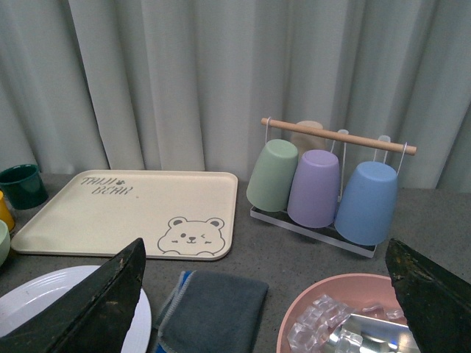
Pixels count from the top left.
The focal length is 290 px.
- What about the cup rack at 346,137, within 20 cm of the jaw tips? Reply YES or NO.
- NO
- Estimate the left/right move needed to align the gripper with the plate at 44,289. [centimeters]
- The arm's lateral step to align the jaws with the plate at 44,289 is 27.3 cm left.
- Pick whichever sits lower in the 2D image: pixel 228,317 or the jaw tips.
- Pixel 228,317 is lower in the 2D image.
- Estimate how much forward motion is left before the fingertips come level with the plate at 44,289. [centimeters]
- Along where the gripper points, the separation between its tips and the plate at 44,289 is 19.4 cm.
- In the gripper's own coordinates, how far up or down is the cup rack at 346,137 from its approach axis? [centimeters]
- The gripper's vertical error to the cup rack at 346,137, expressed in its own frame, is 10.9 cm down.
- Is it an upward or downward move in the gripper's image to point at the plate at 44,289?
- For pointing at the plate at 44,289, the required shift in the wrist image is down.
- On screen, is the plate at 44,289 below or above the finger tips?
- In the photo, the plate at 44,289 is below the finger tips.
